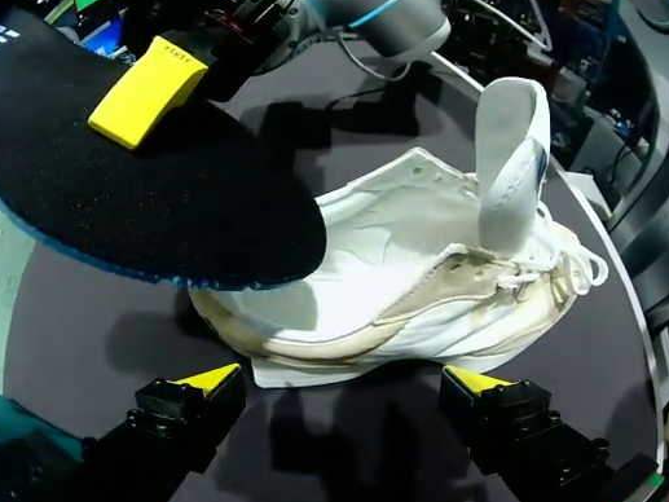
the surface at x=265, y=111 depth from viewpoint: 397 mm
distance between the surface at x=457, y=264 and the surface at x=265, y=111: 409 mm
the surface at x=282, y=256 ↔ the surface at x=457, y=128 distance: 378 mm
